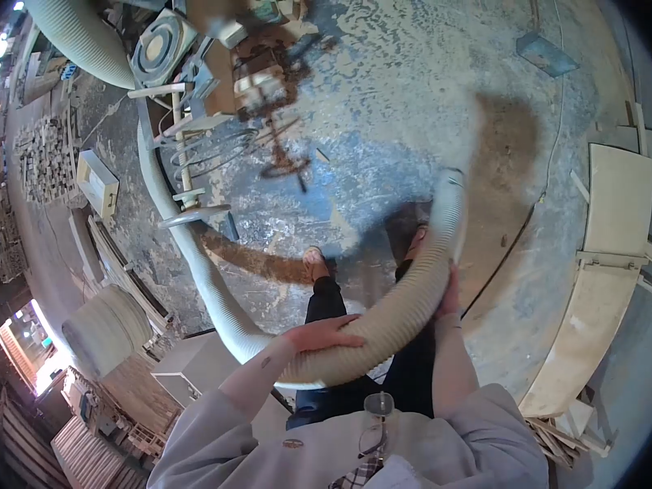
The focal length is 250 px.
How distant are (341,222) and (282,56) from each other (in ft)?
2.791

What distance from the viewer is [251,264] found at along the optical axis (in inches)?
53.58

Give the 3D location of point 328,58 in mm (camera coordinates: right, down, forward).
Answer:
(24, -818, 881)

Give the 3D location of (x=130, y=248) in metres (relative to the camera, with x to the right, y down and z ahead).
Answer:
(-1.585, 0.030, 1.596)

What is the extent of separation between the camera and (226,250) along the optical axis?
135.4 cm

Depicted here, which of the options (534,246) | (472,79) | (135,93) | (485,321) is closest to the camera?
(135,93)

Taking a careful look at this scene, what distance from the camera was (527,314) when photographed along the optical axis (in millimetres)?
1082

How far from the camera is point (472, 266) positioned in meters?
1.051

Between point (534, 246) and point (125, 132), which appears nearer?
point (534, 246)

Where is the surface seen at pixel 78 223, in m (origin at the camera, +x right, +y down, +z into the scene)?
(-2.439, -0.213, 1.562)

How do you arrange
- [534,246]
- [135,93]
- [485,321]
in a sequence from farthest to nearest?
[485,321] → [534,246] → [135,93]

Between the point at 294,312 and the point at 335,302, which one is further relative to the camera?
the point at 294,312

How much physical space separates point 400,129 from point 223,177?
89.8cm

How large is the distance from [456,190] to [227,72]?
2.728 ft

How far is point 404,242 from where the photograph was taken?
3.709 ft

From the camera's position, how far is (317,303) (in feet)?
3.702

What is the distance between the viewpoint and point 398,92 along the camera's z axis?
0.887m

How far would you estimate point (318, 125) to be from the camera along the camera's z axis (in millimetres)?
1016

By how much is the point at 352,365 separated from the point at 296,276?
2.939ft

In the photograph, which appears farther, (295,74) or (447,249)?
(295,74)

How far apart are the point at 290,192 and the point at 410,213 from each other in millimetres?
564

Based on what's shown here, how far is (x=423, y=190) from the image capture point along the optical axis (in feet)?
3.363

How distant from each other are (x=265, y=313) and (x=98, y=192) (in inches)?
69.70
